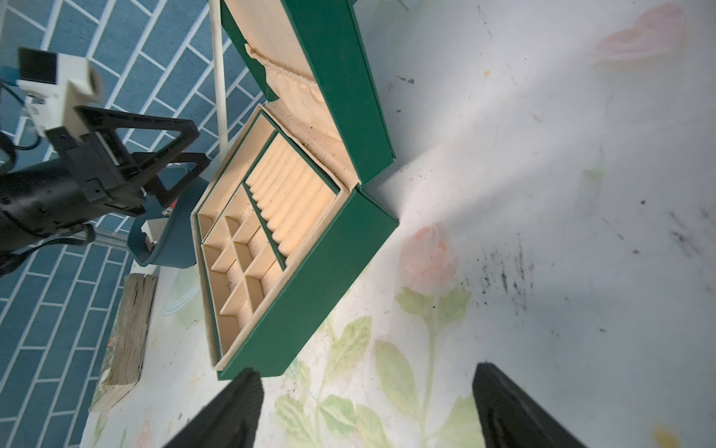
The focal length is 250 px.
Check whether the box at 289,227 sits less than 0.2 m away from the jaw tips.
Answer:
yep
